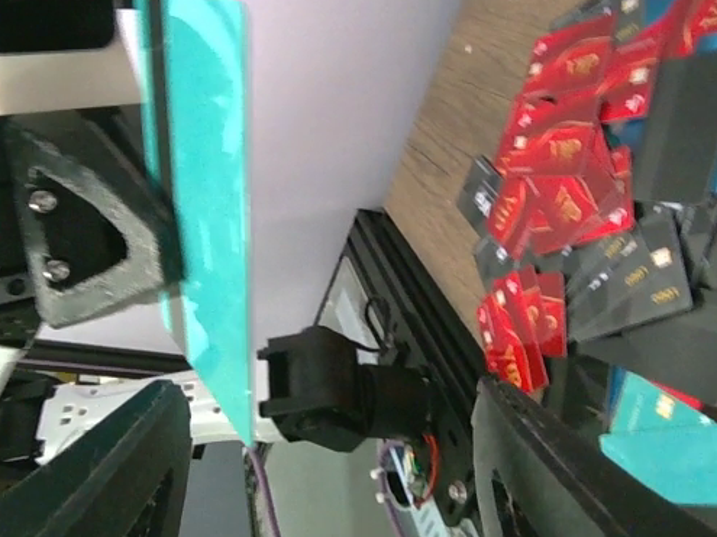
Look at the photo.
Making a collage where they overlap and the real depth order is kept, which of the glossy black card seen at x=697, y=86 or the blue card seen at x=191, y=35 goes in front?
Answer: the blue card
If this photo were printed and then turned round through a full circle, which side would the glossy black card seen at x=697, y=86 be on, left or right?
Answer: right
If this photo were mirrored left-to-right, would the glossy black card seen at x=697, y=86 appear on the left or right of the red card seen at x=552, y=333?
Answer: left
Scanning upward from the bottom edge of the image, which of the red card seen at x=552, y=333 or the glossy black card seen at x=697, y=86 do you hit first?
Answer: the red card
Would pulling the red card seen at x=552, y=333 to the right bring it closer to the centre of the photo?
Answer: no
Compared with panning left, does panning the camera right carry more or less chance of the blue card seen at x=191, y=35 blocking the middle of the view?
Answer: less
